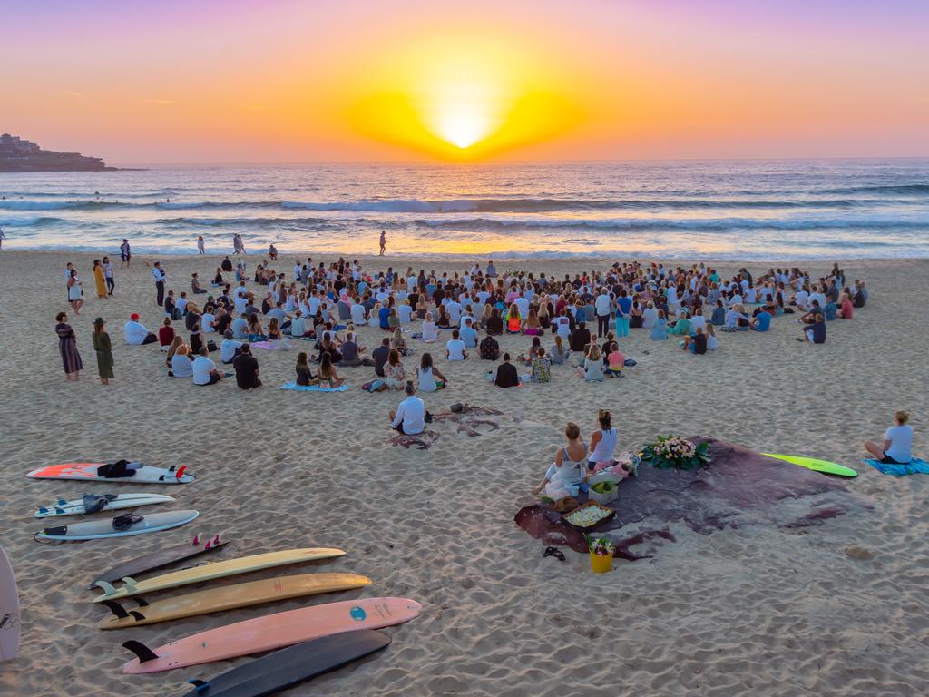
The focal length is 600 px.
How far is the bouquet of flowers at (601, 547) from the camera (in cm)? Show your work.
Edge pixels: (588, 544), (615, 547)
Physical size: about 27.1 cm
Apparent size = sqrt((615 - 588)^2 + (547 - 544)^2) = 27 px
Distance from the camera = focal length * physical size / apparent size = 600 * 27.1 / 27 = 602.2 cm
